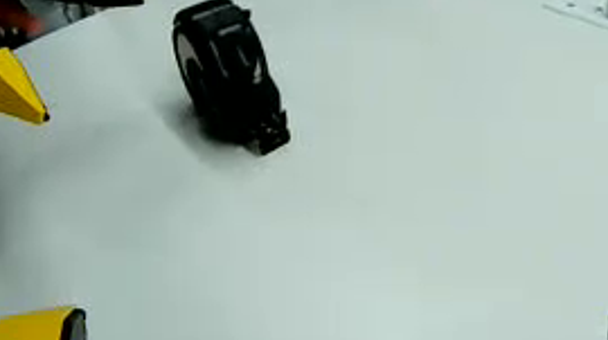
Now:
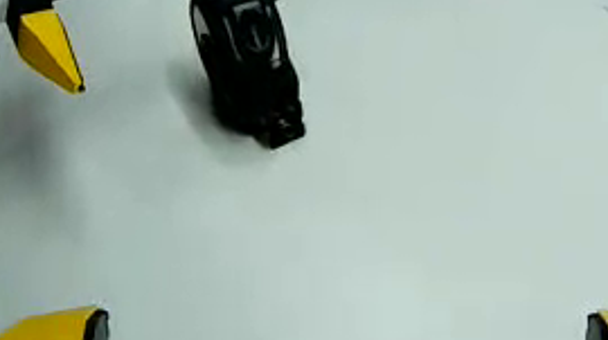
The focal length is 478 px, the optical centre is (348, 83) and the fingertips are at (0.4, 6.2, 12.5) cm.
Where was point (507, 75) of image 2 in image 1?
[463, 73]
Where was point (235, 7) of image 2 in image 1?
[219, 31]
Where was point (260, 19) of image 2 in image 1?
[243, 39]
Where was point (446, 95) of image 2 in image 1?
[411, 96]
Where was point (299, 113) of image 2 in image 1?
[283, 122]
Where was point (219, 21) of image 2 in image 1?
[205, 44]
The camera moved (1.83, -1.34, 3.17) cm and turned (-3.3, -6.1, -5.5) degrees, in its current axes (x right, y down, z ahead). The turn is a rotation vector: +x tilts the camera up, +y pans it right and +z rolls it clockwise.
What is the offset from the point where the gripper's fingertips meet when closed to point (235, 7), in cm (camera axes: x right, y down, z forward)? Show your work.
In image 1: (219, 31)
Lens distortion: small
With the camera's turn undone = (219, 31) rotated by (3.3, 6.1, 5.5) degrees = (278, -5)
Parallax in x = 278 - 235 = 43 px
Pixels from centre = 278 - 348 = -70 px
Depth = (focal length · move right - pixels from centre · move ahead) / parallax = (478 · 1.83 - (-70) · 3.17) / 43 = (874.74 - (-221.9)) / 43 = 1096.64 / 43 = 25.5 cm
Right of the camera ≈ -6.3 cm
Down from the camera ≈ -4.2 cm
From the fingertips = (right, down, depth) - fingertips = (-6.3, -4.2, 25.5) - (0.4, 6.2, 12.5) = (-6.7, -10.4, 13.0) cm
Between the fingers? no
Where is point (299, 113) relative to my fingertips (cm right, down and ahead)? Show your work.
In image 1: (283, 122)
Lens distortion: small
With the camera's turn undone = (283, 122) rotated by (3.3, 6.1, 5.5) degrees = (332, 90)
Parallax in x = 332 - 299 = 33 px
Pixels from centre = 332 - 348 = -16 px
Depth = (focal length · move right - pixels from centre · move ahead) / parallax = (478 · 1.83 - (-16) · 3.17) / 33 = (874.74 - (-50.72)) / 33 = 925.46 / 33 = 28.0 cm
Right of the camera = (x - centre x) · depth / focal length = (299 - 348) · 28.0 / 478 = -2.9 cm
Down from the camera = (y - centre y) · depth / focal length = (113 - 83) · 28.0 / 478 = 1.8 cm
From the fingertips = (right, down, depth) - fingertips = (-2.9, 1.8, 28.0) - (0.4, 6.2, 12.5) = (-3.3, -4.4, 15.5) cm
Between the fingers? no
